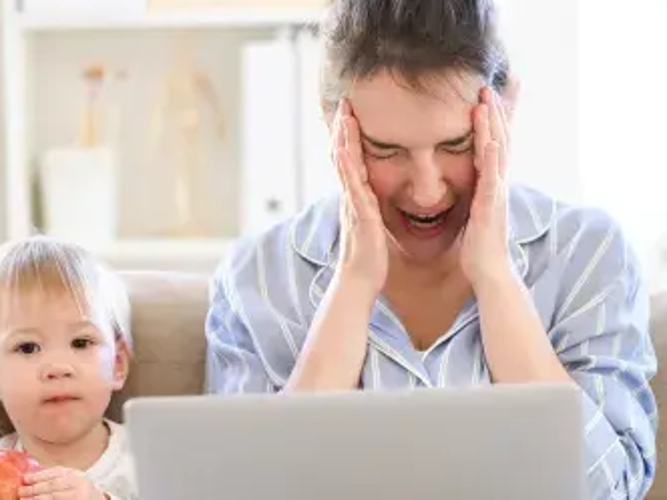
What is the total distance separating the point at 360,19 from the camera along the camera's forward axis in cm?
177

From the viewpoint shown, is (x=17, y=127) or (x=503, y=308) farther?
(x=17, y=127)

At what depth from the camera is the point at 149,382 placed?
1873 mm

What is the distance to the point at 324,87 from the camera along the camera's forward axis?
5.99 feet

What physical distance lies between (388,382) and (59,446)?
0.96 feet

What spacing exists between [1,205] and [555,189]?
1.08 meters

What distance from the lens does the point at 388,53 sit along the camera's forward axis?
1.75m

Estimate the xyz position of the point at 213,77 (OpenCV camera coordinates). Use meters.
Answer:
(-0.23, -0.34, 3.99)

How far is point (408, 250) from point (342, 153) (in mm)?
125

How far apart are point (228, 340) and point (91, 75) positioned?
7.23 feet

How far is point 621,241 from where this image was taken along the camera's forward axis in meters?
1.83

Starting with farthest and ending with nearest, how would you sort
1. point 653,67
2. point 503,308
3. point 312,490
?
1. point 653,67
2. point 503,308
3. point 312,490

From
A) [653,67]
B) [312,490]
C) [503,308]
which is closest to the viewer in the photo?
[312,490]

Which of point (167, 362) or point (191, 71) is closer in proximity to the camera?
point (167, 362)

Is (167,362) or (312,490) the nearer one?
(312,490)

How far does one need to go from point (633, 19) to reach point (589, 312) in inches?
79.7

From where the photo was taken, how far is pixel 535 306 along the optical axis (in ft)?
5.88

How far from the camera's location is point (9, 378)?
5.82 ft

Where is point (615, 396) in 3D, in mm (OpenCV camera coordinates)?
(239, 124, 1727)

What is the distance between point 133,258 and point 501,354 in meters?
2.20

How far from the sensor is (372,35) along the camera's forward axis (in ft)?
5.78

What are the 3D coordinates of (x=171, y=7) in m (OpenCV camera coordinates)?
(-0.30, -0.45, 3.78)

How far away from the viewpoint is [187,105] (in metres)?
3.93
